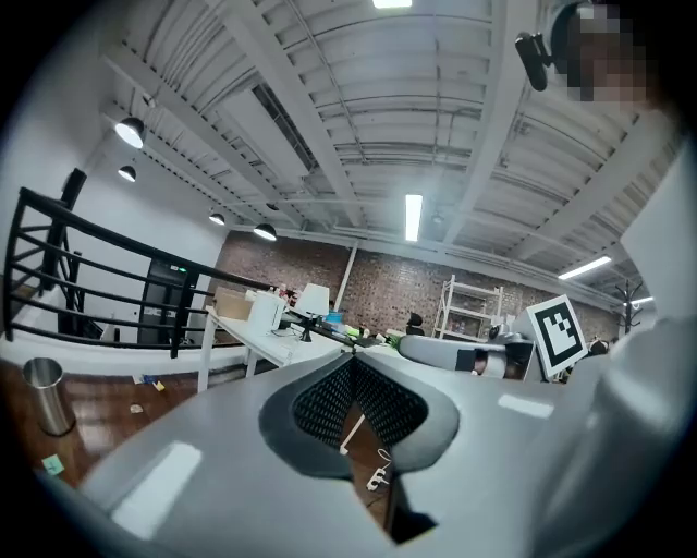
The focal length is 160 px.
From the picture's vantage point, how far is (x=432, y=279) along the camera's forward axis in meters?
3.310

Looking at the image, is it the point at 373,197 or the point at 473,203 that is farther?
the point at 373,197

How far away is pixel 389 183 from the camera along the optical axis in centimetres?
239.1

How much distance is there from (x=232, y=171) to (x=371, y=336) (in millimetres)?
4425

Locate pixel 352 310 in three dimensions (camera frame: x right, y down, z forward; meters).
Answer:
(0.067, 0.832, 3.660)

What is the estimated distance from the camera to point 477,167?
1.239m

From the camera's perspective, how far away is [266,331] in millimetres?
805

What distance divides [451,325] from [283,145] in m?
3.782

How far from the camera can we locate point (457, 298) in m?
2.994

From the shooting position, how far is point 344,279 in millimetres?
3764

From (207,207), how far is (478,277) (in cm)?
851.9

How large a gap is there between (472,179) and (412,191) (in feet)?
3.496

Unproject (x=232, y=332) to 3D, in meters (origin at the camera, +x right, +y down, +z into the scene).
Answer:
(-0.663, 0.339, 0.788)

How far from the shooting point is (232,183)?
11.416 feet

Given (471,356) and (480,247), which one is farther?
(480,247)

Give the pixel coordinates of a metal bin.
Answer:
(45, 393)

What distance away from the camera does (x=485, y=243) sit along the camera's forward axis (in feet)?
9.690
